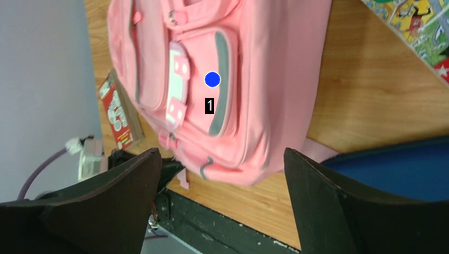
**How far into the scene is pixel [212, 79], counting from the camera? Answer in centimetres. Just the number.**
24.9

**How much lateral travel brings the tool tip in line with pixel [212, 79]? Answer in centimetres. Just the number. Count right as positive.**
-0.6

